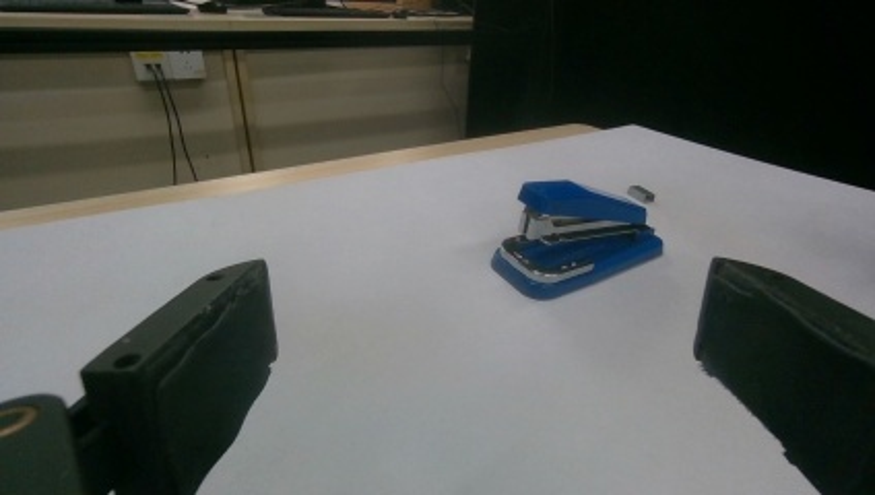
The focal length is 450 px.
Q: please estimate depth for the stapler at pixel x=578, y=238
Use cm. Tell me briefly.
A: Seen from the camera, the stapler at pixel x=578, y=238 lies at a depth of 30.5 cm.
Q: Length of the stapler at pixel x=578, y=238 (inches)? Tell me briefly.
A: Taking its longest dimension, the stapler at pixel x=578, y=238 measures about 4.4 in.
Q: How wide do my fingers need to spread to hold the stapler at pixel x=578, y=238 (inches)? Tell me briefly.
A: The breadth of the stapler at pixel x=578, y=238 is about 2.9 in.
